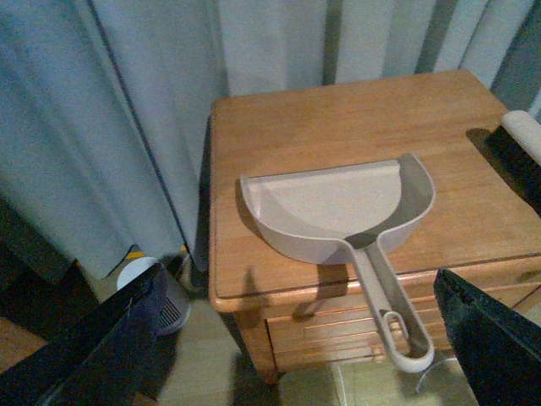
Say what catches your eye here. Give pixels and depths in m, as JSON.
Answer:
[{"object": "beige dustpan", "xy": [330, 203], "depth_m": 0.437}]

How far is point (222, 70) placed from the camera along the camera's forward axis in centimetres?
58.6

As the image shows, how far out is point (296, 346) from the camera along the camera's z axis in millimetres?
532

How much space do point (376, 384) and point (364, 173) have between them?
1.736 feet

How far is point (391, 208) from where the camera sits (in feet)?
1.395

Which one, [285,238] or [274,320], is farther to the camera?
[274,320]

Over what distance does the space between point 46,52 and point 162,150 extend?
21.6cm

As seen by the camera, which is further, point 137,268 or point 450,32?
point 137,268

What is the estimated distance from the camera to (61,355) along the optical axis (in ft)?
0.209

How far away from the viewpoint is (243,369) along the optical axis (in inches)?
30.50

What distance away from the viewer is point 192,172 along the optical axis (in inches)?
27.50

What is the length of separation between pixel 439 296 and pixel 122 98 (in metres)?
0.640

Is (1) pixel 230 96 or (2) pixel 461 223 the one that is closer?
(2) pixel 461 223

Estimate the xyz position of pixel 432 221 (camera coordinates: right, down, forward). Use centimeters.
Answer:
(19.7, 1.7, 40.8)

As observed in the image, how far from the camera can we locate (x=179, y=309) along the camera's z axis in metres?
0.816

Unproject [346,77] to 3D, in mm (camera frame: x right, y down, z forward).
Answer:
(141, -239, 619)

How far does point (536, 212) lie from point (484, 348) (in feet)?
1.385

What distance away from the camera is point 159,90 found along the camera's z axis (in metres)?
0.534
